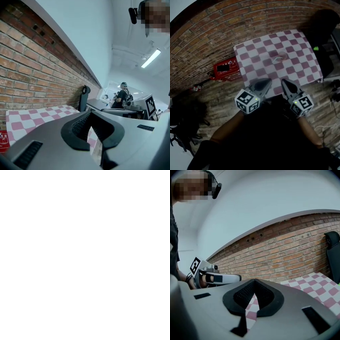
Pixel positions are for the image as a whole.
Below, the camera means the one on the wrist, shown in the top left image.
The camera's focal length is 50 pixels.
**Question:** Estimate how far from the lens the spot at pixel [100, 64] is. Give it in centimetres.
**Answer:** Roughly 110.8 cm.

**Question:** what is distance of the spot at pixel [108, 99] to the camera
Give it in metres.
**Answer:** I'd say 4.099 m.

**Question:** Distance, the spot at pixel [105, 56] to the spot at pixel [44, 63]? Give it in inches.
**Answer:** roughly 53.7 in

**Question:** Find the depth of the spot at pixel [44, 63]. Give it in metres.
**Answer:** The depth is 0.367 m.

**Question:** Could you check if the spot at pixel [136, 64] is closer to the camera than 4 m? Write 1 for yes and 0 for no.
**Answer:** 1

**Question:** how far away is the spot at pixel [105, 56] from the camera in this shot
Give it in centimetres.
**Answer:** Looks like 122.3 cm.

